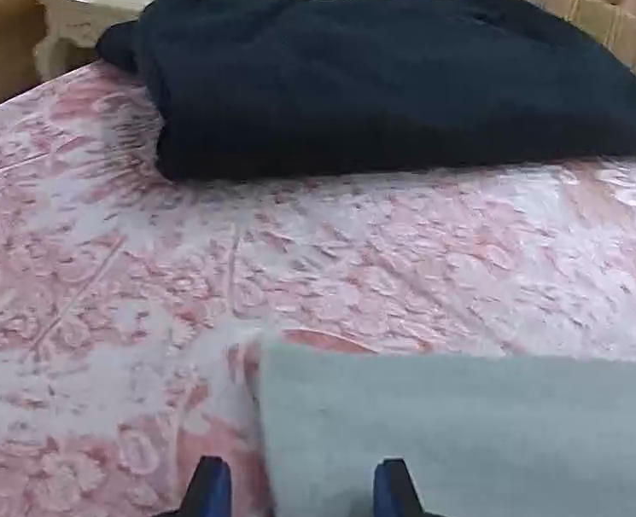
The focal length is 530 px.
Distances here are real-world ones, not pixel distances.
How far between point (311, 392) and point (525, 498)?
2.62 inches

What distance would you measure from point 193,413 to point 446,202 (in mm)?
139

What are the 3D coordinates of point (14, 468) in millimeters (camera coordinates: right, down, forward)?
(-77, 50, 109)

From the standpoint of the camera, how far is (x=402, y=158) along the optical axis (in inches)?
8.80

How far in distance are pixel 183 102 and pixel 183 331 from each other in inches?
3.23

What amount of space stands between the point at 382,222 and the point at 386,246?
13 mm

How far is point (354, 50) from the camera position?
242 mm

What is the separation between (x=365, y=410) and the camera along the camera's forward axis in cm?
13.7

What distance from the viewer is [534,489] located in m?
0.127

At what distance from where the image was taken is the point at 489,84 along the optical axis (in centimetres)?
25.2

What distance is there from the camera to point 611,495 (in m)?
0.128

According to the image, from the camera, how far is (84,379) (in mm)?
131

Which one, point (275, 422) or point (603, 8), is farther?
point (603, 8)

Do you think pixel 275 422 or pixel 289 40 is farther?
pixel 289 40

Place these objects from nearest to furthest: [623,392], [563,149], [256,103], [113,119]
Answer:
[623,392], [256,103], [113,119], [563,149]

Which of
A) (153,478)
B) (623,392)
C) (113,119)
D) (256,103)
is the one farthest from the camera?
(113,119)

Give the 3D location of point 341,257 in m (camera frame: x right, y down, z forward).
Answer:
(0.008, -0.001, 0.182)

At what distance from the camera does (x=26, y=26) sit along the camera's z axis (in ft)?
3.220

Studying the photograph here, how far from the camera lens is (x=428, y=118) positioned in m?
0.222

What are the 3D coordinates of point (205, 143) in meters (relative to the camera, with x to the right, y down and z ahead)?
(-0.040, -0.042, 0.184)

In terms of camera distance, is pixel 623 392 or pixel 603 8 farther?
pixel 603 8

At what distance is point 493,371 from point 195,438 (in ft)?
0.299

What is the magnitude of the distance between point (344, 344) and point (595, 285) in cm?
12.1
